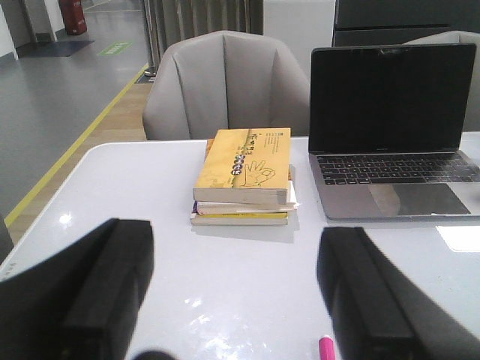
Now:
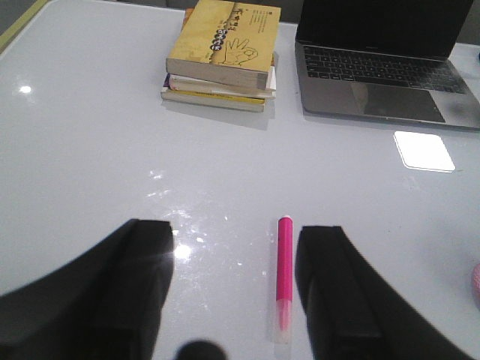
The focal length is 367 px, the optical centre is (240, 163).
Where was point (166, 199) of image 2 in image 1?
[203, 328]
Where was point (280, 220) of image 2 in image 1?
[320, 341]
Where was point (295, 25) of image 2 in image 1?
[306, 138]
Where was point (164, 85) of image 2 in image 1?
[193, 211]
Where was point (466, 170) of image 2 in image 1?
out of view
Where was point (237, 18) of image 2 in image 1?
[252, 142]
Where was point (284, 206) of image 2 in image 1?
[322, 324]
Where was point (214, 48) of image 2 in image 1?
[235, 173]
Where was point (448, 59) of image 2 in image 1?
[460, 149]
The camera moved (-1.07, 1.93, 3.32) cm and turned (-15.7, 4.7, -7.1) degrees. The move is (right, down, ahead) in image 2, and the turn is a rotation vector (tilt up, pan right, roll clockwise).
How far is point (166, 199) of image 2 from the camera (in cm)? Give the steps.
Match in image 1: (203, 328)
Lens distortion: small
Without the rotation = (203, 328) rotated by (15.7, -4.7, 7.1) degrees = (163, 212)
Shift in y = 212 - 199 = 13 px
Pixels from centre = 212 - 163 = 49 px
Depth = (focal length * move down - pixels from centre * move ahead) / shift = (367 * 1.93 - 49 * 3.32) / 13 = (708.31 - 162.68) / 13 = 545.63 / 13 = 42.0 cm
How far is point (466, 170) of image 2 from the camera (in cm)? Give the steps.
Match in image 1: out of view, so can't triangulate
Depth ~ 51.5 cm
